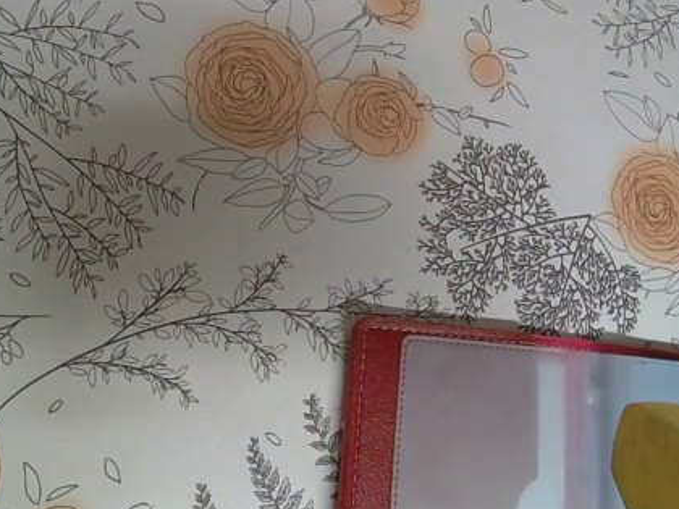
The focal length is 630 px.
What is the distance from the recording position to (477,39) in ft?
0.686

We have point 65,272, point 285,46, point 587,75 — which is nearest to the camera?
point 65,272

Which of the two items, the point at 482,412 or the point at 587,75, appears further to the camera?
the point at 587,75

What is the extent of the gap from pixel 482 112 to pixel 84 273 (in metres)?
0.133

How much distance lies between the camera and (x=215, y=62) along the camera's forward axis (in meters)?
0.181

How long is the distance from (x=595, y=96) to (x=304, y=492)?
0.531 ft

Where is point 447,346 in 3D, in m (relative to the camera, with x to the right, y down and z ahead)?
(0.030, 0.026, 0.185)

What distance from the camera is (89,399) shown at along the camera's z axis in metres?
0.163

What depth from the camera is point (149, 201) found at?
0.563 ft

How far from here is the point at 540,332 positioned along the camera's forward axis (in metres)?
0.206

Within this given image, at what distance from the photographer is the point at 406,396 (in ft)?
0.594

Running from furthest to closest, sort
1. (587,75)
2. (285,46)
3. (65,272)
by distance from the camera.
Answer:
1. (587,75)
2. (285,46)
3. (65,272)

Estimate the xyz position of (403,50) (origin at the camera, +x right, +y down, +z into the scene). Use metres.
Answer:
(0.020, -0.066, 0.200)

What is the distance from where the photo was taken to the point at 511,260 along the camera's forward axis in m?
0.205

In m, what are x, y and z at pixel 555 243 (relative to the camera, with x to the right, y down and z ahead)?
(0.070, -0.004, 0.211)

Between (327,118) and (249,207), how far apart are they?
37 mm

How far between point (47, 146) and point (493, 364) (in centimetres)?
14.1

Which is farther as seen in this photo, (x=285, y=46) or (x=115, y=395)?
(x=285, y=46)

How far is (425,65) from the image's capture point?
0.663 ft

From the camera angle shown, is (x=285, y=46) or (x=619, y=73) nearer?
(x=285, y=46)

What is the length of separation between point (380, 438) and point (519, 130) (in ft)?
0.356

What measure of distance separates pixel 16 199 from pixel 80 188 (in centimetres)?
1.6

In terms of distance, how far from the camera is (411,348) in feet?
0.600
